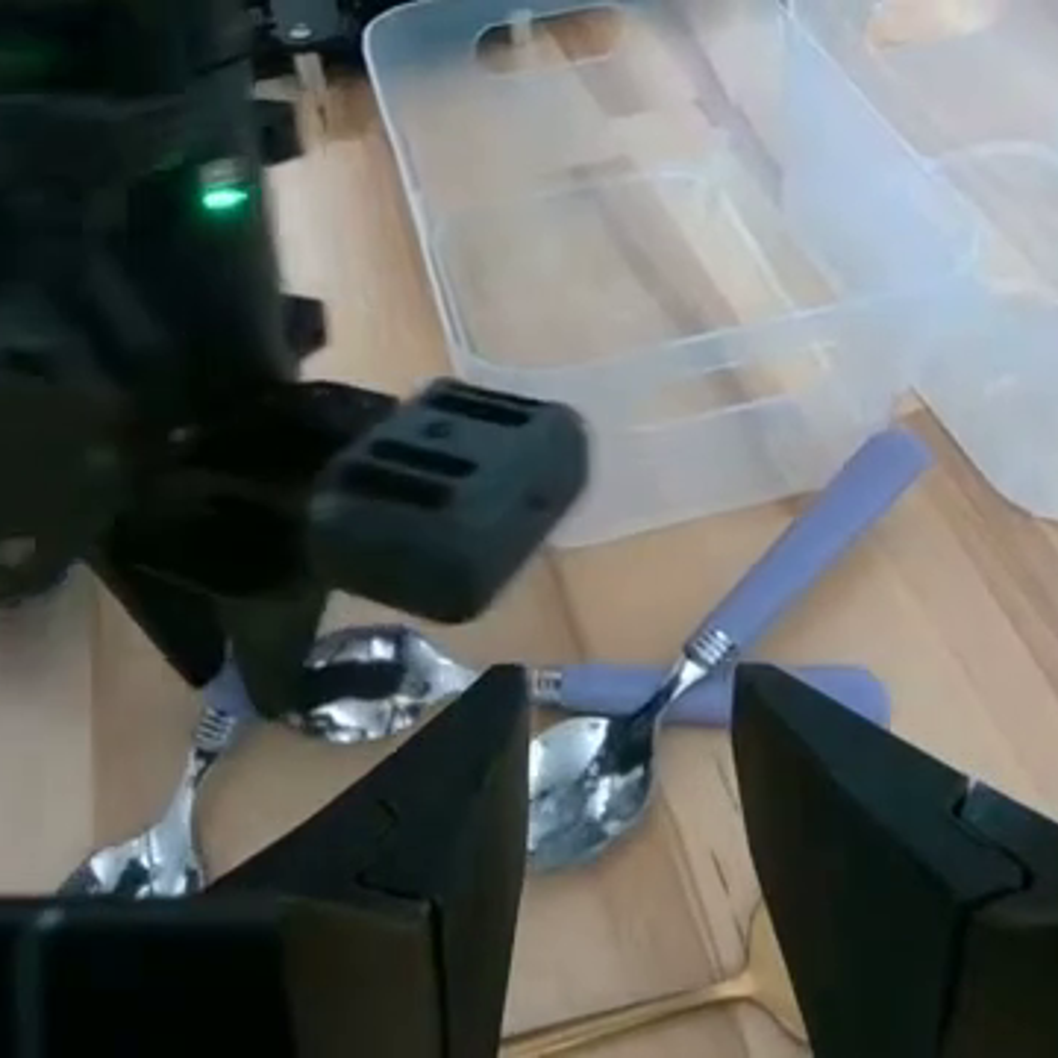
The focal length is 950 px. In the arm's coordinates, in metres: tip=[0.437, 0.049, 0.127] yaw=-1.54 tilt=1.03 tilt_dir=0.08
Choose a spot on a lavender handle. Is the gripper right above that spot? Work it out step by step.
Lavender handle: at (753, 601)
Where the gripper would land: (648, 991)
Gap right in the picture: about 0.035 m
Gap up in the picture: about 0.099 m
Picture right, in the arm's axes = (cos(yaw), sin(yaw)) = (cos(-1.54), sin(-1.54)) = (0.031, -1.000)
Picture up, in the arm's axes = (-sin(yaw), cos(yaw)) = (1.000, 0.031)
Move = gap right * picture right + gap up * picture up = 0.035 * (0.031, -1.000) + 0.099 * (1.000, 0.031) = (0.100, -0.032) m
Goal = tip + move = (0.437, 0.049) + (0.100, -0.032) = (0.537, 0.017) m
Length of the move = sqrt(0.100^2 + (-0.032)^2) = 0.105 m
Lined up (within 0.02 m)? 0.105 >= 0.02, so no
